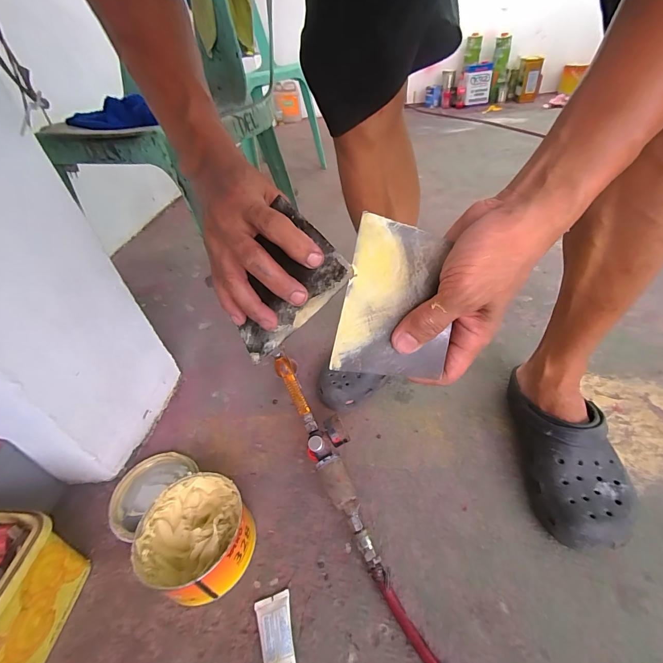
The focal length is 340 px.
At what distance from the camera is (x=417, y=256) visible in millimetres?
255

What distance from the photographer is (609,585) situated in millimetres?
382

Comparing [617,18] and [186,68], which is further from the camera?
[186,68]

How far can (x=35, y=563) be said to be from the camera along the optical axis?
38.7 cm

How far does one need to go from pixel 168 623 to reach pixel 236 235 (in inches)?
17.62

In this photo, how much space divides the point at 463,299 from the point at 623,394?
0.53 metres

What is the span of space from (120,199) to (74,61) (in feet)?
1.31

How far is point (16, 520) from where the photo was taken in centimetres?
40.4

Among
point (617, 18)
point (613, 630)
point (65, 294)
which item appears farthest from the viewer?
point (65, 294)

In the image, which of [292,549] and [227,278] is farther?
[292,549]

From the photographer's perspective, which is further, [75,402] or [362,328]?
[75,402]

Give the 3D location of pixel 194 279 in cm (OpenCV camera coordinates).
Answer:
(-39.4, -15.4, 100.1)

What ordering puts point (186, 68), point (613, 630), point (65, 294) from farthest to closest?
1. point (65, 294)
2. point (613, 630)
3. point (186, 68)

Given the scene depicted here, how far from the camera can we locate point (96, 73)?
990 millimetres

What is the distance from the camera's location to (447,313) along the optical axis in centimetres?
22.9

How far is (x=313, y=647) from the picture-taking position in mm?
377

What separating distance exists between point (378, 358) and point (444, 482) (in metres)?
0.31

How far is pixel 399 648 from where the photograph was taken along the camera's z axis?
1.201 feet

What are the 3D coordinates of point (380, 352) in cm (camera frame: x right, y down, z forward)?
(3.9, 1.6, 26.9)

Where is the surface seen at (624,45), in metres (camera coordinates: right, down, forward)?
(0.171, -0.167, 0.188)

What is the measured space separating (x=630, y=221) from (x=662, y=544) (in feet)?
1.25

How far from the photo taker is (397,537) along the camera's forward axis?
17.33 inches

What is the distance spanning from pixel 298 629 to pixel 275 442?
0.782 ft
